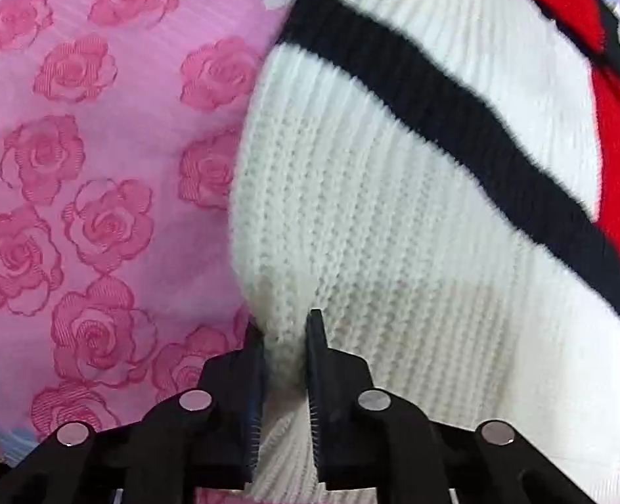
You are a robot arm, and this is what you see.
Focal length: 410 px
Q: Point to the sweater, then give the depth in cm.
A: [418, 212], 14 cm
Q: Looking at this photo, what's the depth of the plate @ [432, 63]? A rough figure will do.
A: I can't see the plate here.
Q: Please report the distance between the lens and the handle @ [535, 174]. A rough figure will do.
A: I can't tell, because I don't see any handle.
